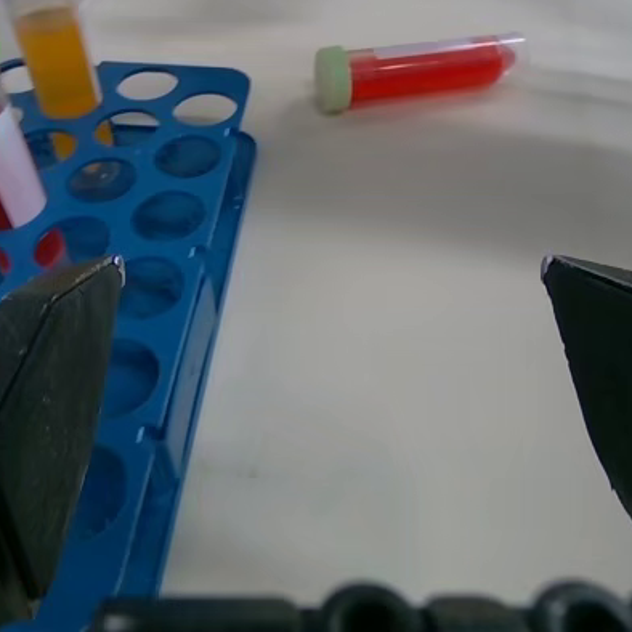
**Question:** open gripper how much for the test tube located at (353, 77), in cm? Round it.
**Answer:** ~3cm

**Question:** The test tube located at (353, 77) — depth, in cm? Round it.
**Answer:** ~34cm

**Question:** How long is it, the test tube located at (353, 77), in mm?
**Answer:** ~112mm

